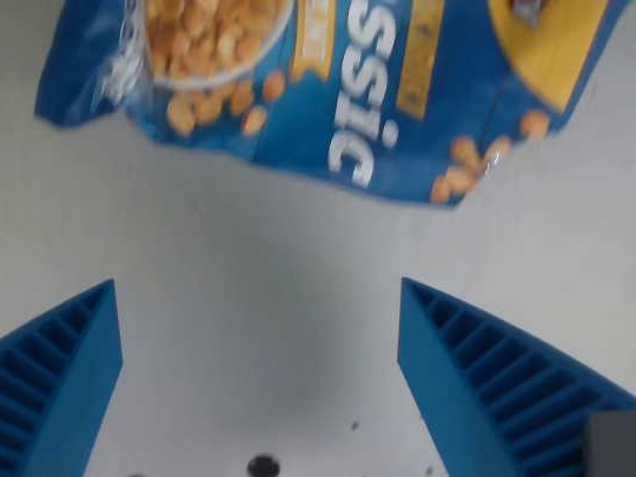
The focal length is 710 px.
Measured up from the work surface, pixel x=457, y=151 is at 0.030 m.
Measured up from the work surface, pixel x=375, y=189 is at 0.021 m.
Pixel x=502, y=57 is 0.029 m above the work surface.
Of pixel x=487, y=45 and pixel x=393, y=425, pixel x=487, y=45 is higher.
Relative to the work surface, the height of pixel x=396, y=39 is 0.017 m.
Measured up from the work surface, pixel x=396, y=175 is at 0.023 m.
